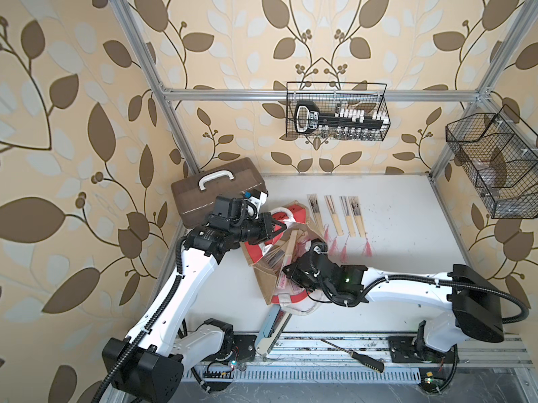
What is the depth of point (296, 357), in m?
0.740
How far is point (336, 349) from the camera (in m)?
0.761
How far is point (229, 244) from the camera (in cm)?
54.9
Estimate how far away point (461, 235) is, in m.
1.063
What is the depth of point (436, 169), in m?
1.201
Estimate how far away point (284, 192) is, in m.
1.223
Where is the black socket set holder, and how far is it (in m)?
(308, 119), 0.853 m
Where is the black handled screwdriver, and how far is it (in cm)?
(373, 363), 71.0 cm
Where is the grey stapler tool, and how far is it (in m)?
(277, 320), 0.784 m
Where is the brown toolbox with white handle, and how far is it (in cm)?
(197, 193), 89.3 cm
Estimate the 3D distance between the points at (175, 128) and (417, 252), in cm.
109.9
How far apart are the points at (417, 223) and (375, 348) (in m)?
0.530
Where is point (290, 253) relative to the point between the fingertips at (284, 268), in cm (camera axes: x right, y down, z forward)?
1.9, -4.1, 2.6
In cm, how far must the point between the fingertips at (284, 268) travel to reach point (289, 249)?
6.8
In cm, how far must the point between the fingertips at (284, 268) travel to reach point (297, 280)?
10.5
